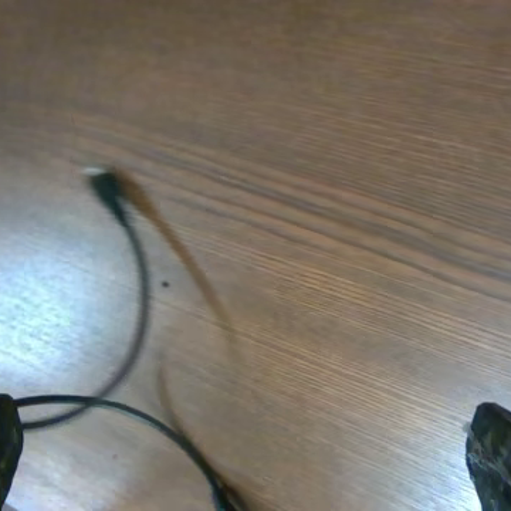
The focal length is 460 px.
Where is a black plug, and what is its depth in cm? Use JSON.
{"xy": [104, 179], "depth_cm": 31.4}
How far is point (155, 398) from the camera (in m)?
0.324
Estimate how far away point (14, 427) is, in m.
0.093
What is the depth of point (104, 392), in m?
0.340
